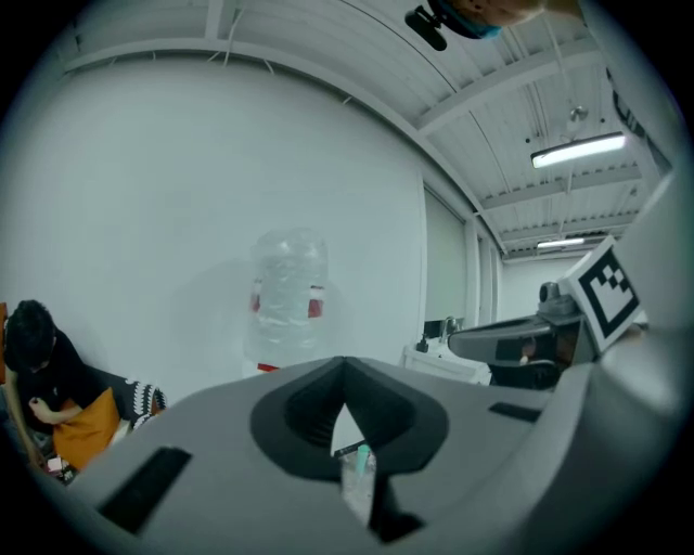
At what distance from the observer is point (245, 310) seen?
62.5cm

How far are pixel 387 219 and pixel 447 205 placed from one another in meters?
1.728

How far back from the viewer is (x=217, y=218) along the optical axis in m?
0.578

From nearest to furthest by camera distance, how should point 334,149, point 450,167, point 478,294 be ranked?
1. point 334,149
2. point 450,167
3. point 478,294

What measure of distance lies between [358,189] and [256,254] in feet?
2.634

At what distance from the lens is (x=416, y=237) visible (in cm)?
127.9

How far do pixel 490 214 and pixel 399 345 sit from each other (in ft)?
10.141

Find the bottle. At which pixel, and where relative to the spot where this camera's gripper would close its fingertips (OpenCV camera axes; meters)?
[287, 292], offset (-0.175, -0.008, 0.348)

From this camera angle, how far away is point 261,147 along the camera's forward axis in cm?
67.6

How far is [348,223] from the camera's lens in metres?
0.925

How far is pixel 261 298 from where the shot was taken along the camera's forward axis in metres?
0.444

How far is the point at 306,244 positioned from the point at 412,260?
3.188ft

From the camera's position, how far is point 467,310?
87.63 inches

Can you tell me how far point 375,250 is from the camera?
101.9cm

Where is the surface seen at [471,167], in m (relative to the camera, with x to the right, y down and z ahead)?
(1.698, -1.480, 1.637)

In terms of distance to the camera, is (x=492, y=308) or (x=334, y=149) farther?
(x=492, y=308)

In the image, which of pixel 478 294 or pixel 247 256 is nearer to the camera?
pixel 247 256

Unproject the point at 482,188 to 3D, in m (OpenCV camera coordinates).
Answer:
(2.153, -1.402, 1.943)
